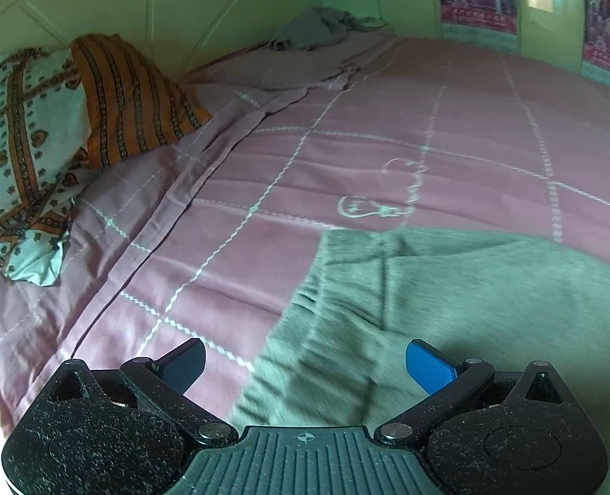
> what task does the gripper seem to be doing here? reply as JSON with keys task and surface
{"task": "handling or folding a garment", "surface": "bed"}
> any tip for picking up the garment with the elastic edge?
pinch the gathered edge, lift gently
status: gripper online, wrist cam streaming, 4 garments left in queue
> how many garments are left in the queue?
4 garments
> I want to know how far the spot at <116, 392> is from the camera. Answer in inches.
3.0 inches
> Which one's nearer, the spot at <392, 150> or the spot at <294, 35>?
The spot at <392, 150>
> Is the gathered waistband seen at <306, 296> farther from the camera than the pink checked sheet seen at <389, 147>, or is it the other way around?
The pink checked sheet
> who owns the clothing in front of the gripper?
can't tell from the photo
